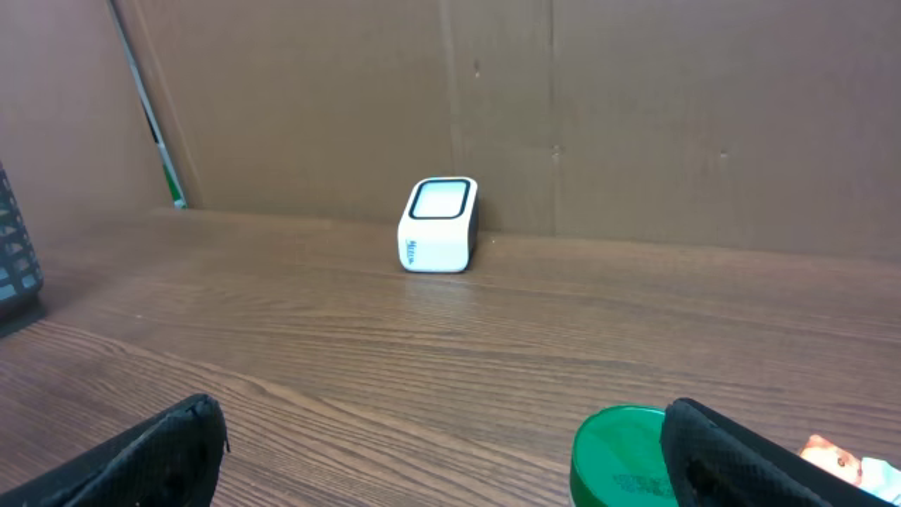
**If we keep only the pixel columns to the left of the jar at pixel (x=629, y=455)'s center, is the scanner at pixel (x=439, y=223)'s center kept?
Options: no | yes**
yes

**A robot ignoring depth compares the image sizes of the scanner at pixel (x=439, y=223) and the jar at pixel (x=629, y=455). Would it overestimate or underestimate the true size of the scanner at pixel (x=439, y=223) relative to the jar at pixel (x=629, y=455)?
Options: overestimate | underestimate**
underestimate

**If the scanner at pixel (x=439, y=223) were mistakenly moved to exactly where the jar at pixel (x=629, y=455) is, would it shift to the left or right?
Options: right | left**
right

**Sorting items by how far they are from the camera, closest first, does the jar at pixel (x=629, y=455) come after the scanner at pixel (x=439, y=223)?
Options: yes | no**
no

